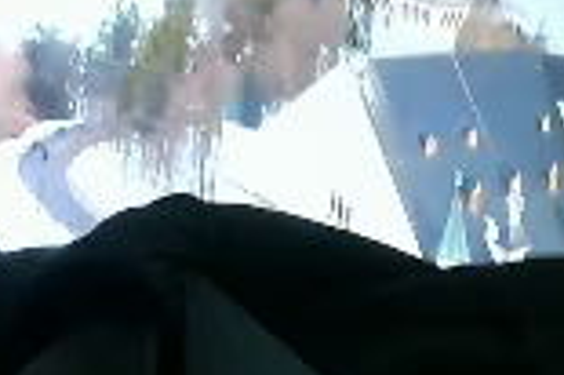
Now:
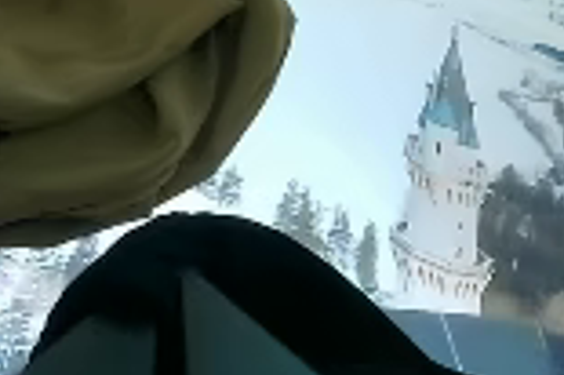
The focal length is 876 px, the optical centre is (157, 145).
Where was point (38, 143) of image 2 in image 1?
out of view
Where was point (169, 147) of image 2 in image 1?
out of view
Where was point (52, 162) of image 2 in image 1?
out of view
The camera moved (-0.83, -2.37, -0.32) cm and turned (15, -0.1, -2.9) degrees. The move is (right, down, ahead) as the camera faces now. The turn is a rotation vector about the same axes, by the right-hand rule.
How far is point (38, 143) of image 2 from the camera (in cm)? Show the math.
Match in image 1: out of view, so can't triangulate
Depth by eye ~ 50.9 cm
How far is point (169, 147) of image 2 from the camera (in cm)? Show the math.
Match in image 1: out of view, so can't triangulate
Depth by eye ~ 53.4 cm
